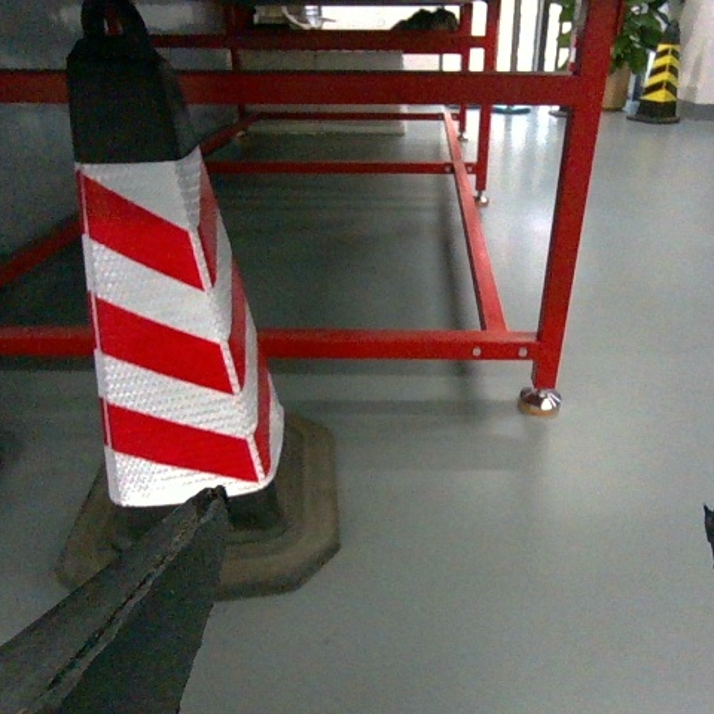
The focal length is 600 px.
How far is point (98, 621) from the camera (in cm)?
7.1
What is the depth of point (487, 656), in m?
0.690
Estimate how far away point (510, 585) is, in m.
0.774
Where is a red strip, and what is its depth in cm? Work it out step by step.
Pixel: (119, 223)
Edges: (126, 256), (150, 213)
Size in the image = √((150 − 126)² + (256 − 213)²) = 49 px
Physical size ≈ 5.3 cm
Depth = focal length × physical size ÷ size in the image = 600 × 5.3 ÷ 49 = 64.9 cm
